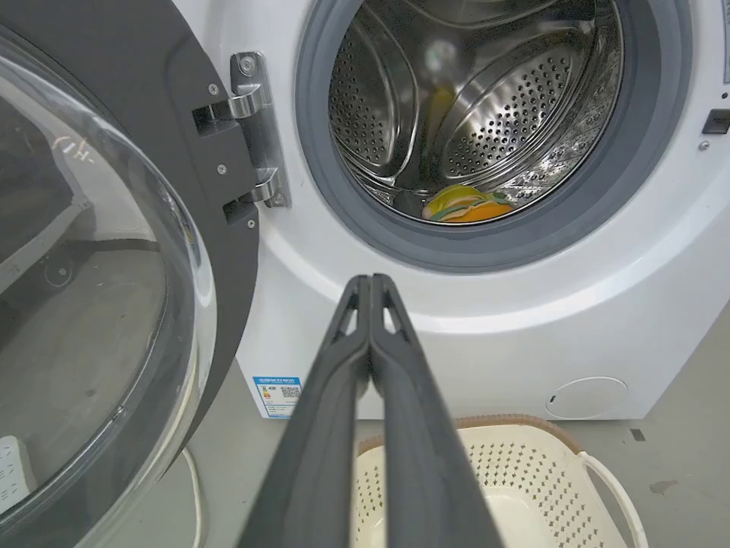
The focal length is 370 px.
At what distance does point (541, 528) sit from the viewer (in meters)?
0.478

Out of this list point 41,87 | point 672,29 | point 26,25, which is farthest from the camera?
point 672,29

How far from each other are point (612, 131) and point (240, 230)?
377 millimetres

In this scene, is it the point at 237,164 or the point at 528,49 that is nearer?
the point at 237,164

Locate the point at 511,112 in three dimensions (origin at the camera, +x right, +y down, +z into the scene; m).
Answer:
(0.266, -0.297, 0.663)

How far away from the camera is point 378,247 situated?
1.360ft

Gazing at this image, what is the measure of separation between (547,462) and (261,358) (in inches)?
15.30

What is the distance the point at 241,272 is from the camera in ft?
1.113

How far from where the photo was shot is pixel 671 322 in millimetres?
428

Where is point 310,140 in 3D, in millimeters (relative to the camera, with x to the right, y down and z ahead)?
(-51, -123, 342)

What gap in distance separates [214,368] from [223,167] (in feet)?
0.595

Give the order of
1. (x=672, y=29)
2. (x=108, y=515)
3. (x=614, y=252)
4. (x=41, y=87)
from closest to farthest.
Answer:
1. (x=41, y=87)
2. (x=108, y=515)
3. (x=672, y=29)
4. (x=614, y=252)

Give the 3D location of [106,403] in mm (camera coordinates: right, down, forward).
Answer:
(-192, 96, 281)

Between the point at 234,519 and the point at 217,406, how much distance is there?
19.5cm

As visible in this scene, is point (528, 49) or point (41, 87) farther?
point (528, 49)

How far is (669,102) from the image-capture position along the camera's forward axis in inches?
11.65

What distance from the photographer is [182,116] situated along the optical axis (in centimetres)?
25.1

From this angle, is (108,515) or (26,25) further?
(108,515)

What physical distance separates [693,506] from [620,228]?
431 millimetres

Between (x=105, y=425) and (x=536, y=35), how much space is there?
0.753 m

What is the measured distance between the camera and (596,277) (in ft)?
1.360

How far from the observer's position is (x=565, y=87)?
628 mm

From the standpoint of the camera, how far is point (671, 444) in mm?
557
